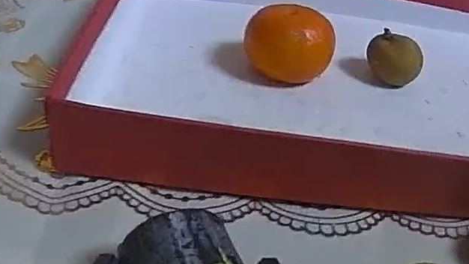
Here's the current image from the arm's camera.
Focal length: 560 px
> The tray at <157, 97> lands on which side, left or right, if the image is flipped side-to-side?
right
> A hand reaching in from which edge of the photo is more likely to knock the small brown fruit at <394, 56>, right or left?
right
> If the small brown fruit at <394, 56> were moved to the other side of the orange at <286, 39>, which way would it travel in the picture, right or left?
left
